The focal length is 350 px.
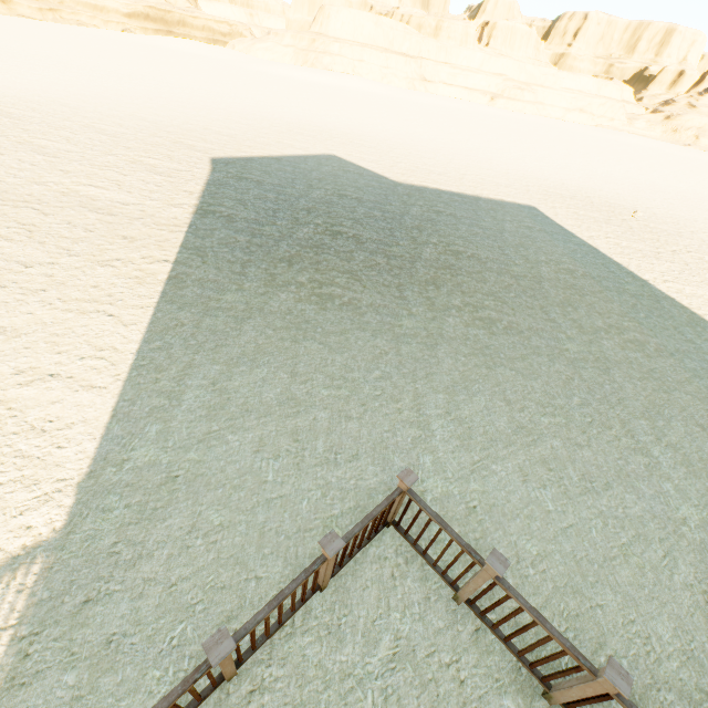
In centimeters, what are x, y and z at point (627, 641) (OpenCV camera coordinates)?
(283, 297, 366)

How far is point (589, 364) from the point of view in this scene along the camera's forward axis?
24.3ft

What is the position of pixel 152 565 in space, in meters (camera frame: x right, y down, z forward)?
(-2.00, 2.10, 3.51)

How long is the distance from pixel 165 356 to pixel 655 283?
1432 cm

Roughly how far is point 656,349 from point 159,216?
1292 centimetres

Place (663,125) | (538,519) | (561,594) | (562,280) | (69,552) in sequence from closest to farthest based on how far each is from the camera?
(69,552)
(561,594)
(538,519)
(562,280)
(663,125)

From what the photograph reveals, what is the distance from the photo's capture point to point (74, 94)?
19500 mm

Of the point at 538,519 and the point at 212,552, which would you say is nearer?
the point at 212,552

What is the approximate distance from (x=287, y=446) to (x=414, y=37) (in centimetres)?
9028

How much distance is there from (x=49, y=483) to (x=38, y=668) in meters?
1.75

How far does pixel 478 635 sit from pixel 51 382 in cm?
614

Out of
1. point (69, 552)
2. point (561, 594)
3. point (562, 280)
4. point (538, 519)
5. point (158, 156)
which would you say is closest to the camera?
point (69, 552)

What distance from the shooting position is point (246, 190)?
12.1m

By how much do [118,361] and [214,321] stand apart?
5.46ft

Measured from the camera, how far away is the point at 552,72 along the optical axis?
74812 millimetres

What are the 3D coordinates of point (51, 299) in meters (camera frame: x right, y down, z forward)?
(-5.38, -0.97, 6.29)

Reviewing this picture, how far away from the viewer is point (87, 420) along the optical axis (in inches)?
181

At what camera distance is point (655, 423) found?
6316mm

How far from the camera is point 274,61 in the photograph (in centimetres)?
6438

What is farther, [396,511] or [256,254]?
[256,254]

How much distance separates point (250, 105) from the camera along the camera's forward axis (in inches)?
1029

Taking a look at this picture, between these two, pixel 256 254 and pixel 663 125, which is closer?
pixel 256 254

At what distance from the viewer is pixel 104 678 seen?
2.87m
